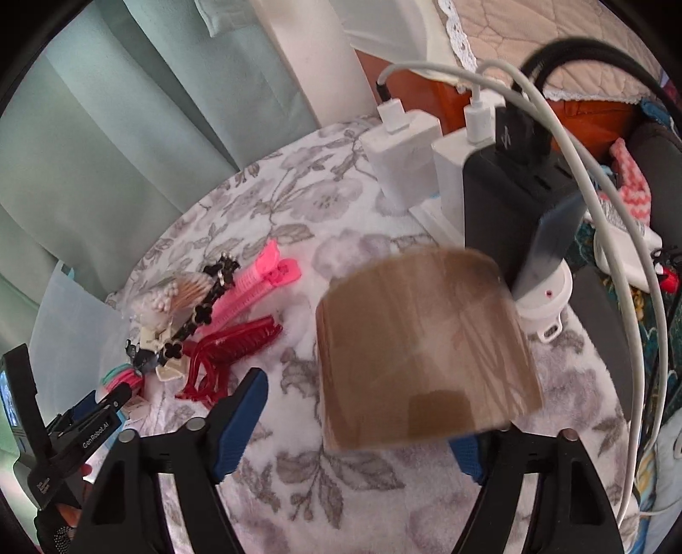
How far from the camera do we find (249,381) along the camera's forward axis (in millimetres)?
99

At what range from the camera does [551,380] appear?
0.344 ft

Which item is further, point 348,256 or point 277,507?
point 348,256

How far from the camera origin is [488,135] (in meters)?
0.089

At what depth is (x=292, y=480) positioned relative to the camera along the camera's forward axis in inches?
5.28

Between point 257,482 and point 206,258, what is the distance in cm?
24.4

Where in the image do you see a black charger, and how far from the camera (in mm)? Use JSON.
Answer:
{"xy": [516, 213], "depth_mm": 65}

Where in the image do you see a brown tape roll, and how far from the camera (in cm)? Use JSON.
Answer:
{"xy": [422, 354], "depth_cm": 6.4}

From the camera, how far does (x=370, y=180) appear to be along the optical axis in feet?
0.739

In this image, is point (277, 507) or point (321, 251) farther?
point (321, 251)

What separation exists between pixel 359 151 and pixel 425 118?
0.153 metres

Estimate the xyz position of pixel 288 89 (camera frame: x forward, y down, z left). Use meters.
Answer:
(0.257, -0.279, 0.074)

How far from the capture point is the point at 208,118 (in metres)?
0.237

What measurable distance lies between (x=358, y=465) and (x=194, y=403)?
15.6cm

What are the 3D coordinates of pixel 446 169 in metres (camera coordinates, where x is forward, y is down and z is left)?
(0.108, -0.063, -0.048)

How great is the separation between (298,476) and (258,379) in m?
0.082

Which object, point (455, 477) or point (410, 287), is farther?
point (455, 477)

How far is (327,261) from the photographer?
7.83 inches

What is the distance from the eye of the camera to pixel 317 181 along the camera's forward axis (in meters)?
0.255
